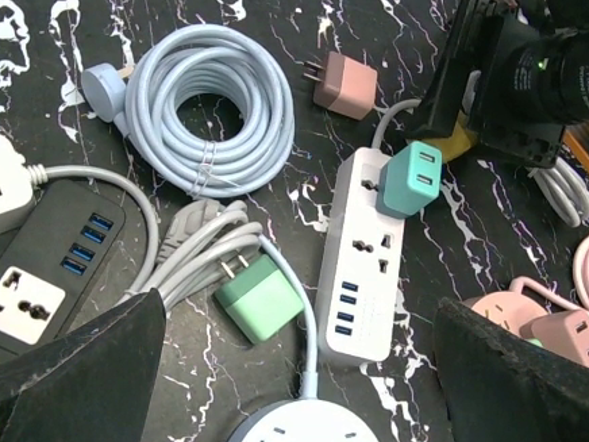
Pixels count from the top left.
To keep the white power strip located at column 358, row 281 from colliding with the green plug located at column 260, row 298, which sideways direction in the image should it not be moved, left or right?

left

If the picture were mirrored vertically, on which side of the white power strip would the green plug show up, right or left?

left

